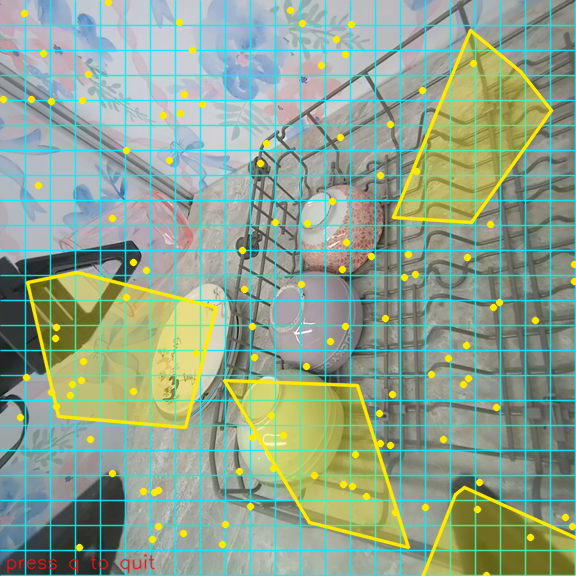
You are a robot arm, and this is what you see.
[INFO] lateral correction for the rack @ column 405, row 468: Right
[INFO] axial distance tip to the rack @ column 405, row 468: 14.3 cm
